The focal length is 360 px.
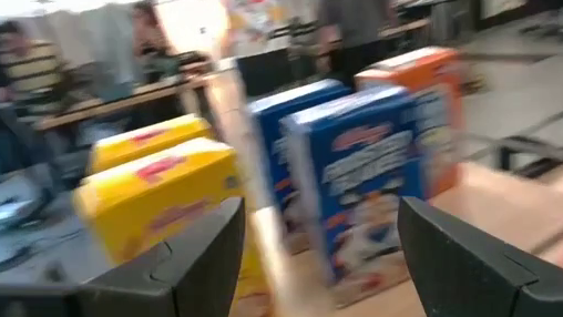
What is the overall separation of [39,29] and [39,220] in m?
1.645

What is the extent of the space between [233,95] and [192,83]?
2499 mm

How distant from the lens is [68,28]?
3.151 meters

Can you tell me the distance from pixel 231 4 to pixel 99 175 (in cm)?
488.9

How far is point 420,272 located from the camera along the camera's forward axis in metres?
0.091

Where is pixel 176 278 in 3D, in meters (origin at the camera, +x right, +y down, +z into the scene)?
(-0.018, 0.020, 0.061)

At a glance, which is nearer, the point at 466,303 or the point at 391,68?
the point at 466,303

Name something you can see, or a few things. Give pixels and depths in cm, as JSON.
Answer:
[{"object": "shelf boxes", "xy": [352, 188], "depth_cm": 20.5}]

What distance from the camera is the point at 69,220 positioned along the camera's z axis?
3.001m

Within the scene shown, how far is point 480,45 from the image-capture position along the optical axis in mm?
5196

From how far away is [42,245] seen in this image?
267.4 cm

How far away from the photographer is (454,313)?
0.246 feet

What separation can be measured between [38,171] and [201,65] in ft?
5.796

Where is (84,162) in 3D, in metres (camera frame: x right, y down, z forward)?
(-1.424, 0.027, 2.638)

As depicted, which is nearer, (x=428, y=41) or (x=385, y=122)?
(x=385, y=122)

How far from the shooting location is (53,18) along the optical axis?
10.197ft

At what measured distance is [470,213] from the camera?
28.8 cm

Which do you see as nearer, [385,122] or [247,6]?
[385,122]
